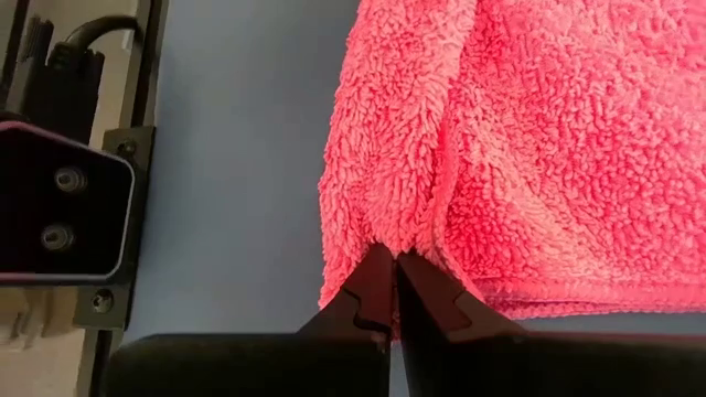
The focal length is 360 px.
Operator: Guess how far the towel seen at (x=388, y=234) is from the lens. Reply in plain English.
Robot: 0.097 metres, roughly.
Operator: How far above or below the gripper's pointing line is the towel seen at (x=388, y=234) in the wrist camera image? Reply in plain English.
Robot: The towel seen at (x=388, y=234) is 0.013 metres up.
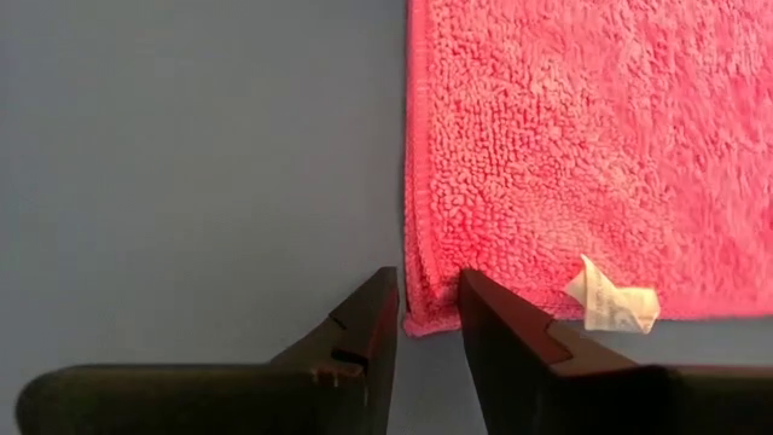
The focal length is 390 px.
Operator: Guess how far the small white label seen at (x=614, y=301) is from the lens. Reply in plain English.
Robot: 0.115 metres, roughly.
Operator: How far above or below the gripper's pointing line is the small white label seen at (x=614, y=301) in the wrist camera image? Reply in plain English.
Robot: The small white label seen at (x=614, y=301) is 0.007 metres down.
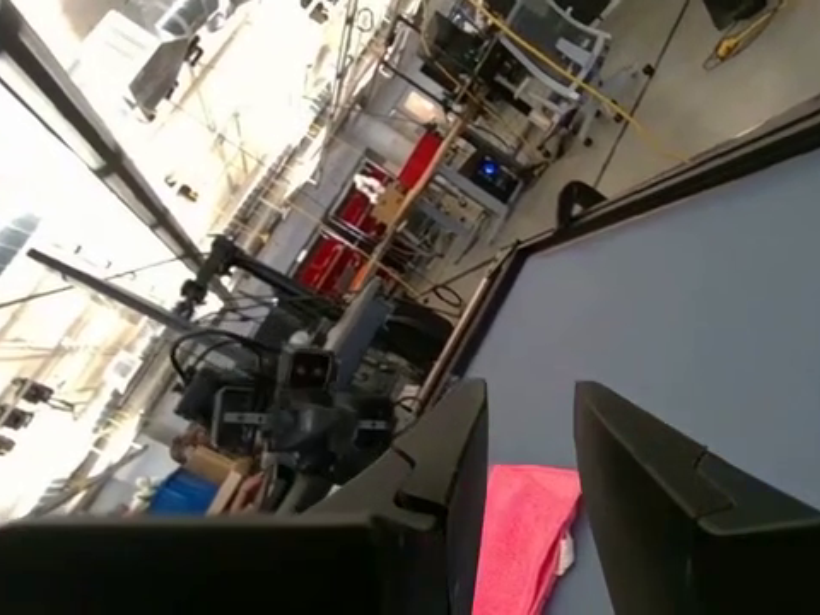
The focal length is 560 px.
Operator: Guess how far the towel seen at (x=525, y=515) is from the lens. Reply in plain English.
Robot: 0.403 metres, roughly.
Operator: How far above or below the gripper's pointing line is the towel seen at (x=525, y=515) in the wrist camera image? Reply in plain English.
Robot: The towel seen at (x=525, y=515) is 0.224 metres down.
